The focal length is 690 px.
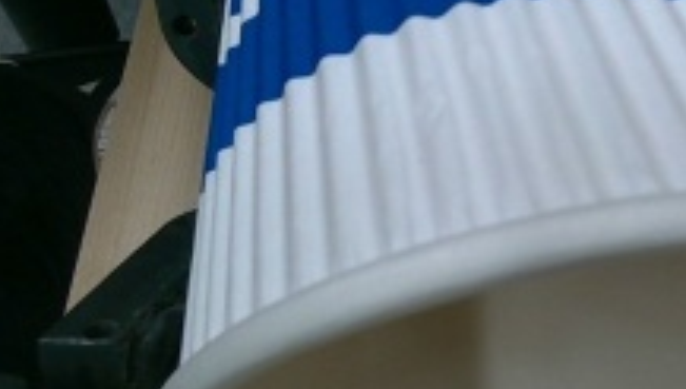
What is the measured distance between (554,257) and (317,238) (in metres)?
0.016

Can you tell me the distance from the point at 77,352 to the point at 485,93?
4.2 cm

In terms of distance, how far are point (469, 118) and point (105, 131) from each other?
27.3 centimetres

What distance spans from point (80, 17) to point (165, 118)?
30.2 centimetres

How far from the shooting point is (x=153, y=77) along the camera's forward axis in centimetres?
20.5

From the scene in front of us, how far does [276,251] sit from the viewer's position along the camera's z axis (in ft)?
0.158

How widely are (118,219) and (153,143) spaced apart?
0.023 m

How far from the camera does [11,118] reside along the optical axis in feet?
0.926

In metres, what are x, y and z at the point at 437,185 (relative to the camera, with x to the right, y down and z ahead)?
(0.006, -0.001, 0.044)

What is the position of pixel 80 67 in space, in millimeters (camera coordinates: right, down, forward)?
(-154, -76, 447)

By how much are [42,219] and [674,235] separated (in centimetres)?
25.9

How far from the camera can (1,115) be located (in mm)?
281

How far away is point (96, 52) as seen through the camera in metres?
0.449

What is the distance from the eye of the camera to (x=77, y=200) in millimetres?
281

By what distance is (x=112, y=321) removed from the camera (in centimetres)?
6.8

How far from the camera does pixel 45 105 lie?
11.71 inches

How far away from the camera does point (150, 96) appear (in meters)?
0.202

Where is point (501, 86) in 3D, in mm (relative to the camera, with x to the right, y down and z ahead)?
(11, -8, 47)
